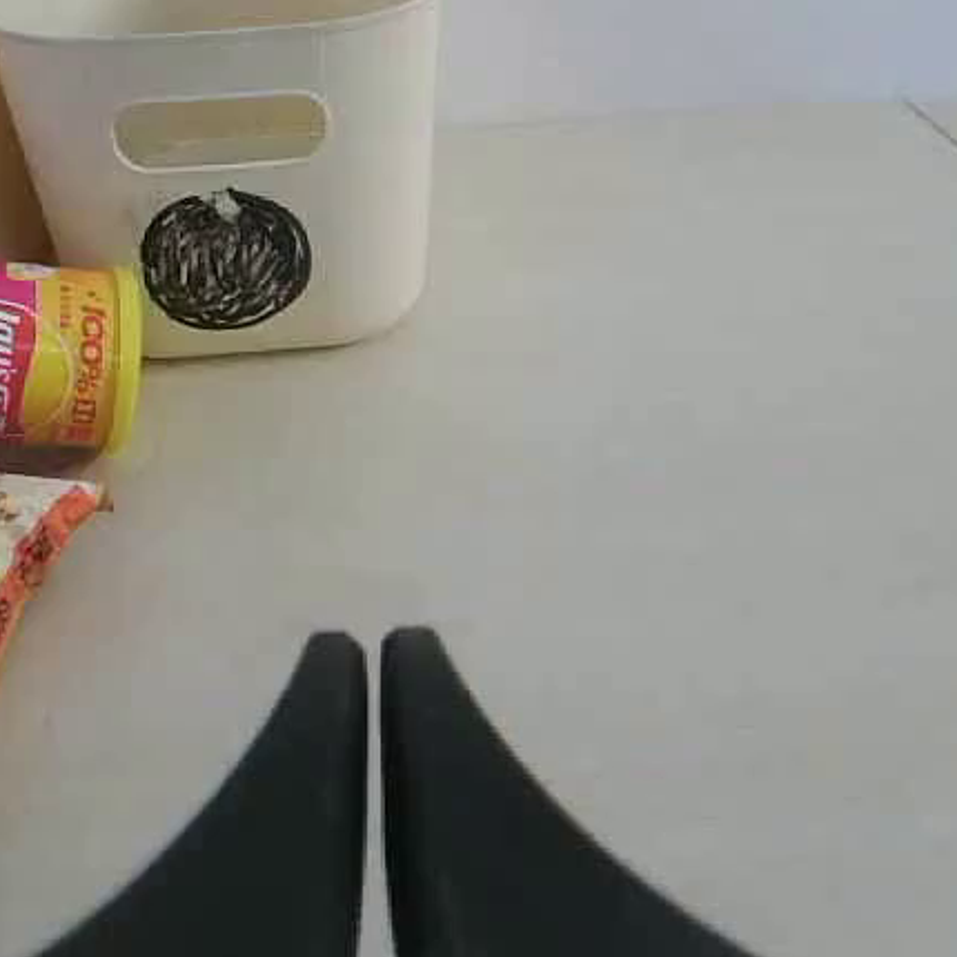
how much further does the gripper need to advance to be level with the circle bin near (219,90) 30.5 cm
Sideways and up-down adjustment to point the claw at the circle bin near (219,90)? left: 5.2 cm; up: 4.3 cm
